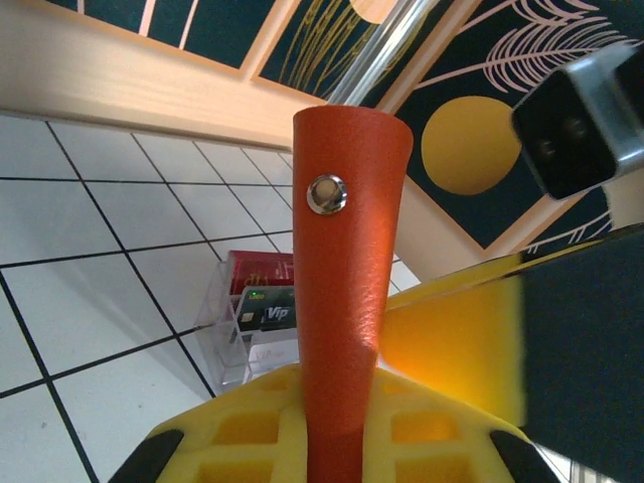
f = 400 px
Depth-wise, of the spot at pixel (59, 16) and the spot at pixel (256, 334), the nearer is the spot at pixel (256, 334).
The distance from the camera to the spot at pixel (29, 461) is 0.226 metres.
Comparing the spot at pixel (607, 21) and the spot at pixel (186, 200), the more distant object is the spot at pixel (607, 21).
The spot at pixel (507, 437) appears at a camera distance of 0.062 metres.
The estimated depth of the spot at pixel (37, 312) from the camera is 0.287 metres.
